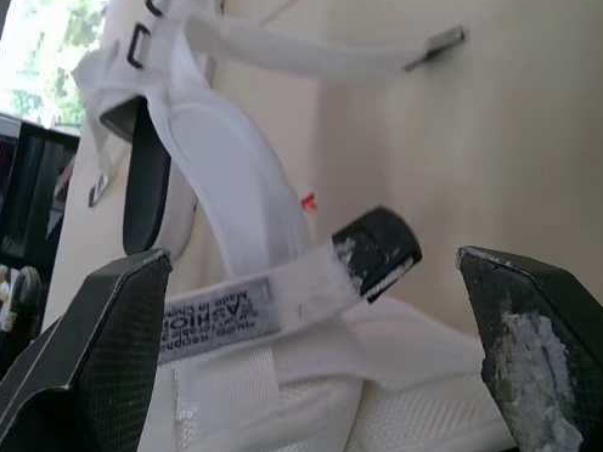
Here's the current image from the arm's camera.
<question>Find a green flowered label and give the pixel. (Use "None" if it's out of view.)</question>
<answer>None</answer>
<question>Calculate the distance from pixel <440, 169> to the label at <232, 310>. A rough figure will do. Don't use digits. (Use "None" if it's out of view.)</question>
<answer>Four inches</answer>
